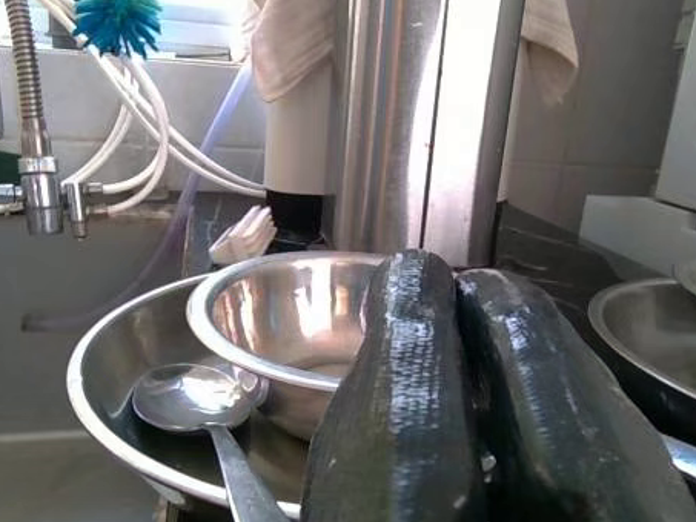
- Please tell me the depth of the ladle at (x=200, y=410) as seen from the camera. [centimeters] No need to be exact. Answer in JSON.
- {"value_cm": 20}
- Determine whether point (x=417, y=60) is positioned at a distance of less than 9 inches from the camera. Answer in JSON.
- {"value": false}
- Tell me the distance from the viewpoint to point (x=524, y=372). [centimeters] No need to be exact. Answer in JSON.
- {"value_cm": 7}
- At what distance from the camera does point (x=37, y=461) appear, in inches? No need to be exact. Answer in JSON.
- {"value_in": 22}
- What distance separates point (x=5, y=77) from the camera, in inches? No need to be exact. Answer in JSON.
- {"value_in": 21}
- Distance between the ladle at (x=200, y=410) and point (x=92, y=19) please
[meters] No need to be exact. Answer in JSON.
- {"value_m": 0.32}
